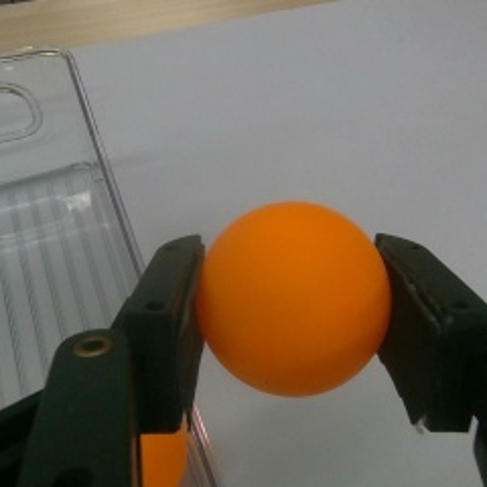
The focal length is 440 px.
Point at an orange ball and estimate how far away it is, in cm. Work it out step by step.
Location: (295, 299)
Edge pixels: (197, 299), (390, 299)
Span in pixels = 390 - 197 = 193 px
True span ~ 3.4 cm
Depth = focal length * true span / span in pixels = 440 * 3.4 / 193 = 7.8 cm
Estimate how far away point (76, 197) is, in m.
0.242
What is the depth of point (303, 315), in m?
0.071
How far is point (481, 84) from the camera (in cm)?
32.7
